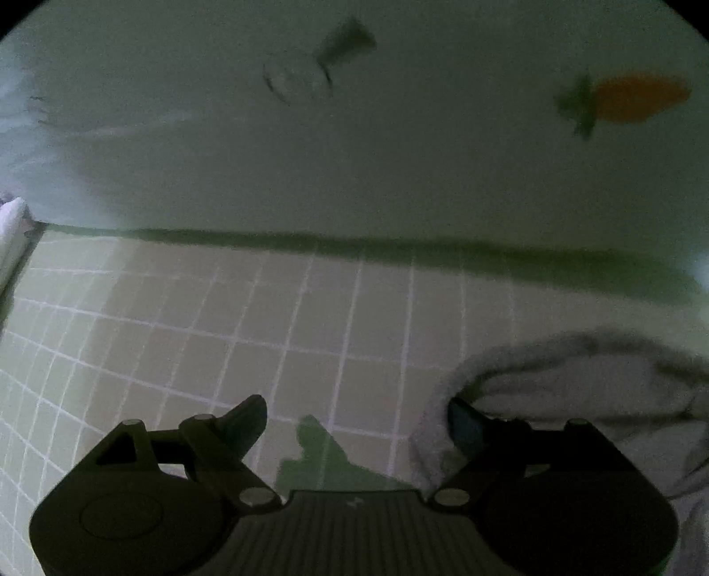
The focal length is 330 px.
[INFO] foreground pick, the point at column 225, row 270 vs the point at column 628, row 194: The point at column 628, row 194
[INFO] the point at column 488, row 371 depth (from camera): 18 centimeters
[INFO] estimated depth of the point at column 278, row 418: 18 centimeters
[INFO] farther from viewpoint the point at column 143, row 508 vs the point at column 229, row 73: The point at column 229, row 73
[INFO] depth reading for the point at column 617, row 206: 14 centimeters
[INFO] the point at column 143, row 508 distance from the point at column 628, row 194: 23 centimeters
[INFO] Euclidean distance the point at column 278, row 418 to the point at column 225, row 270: 12 centimeters
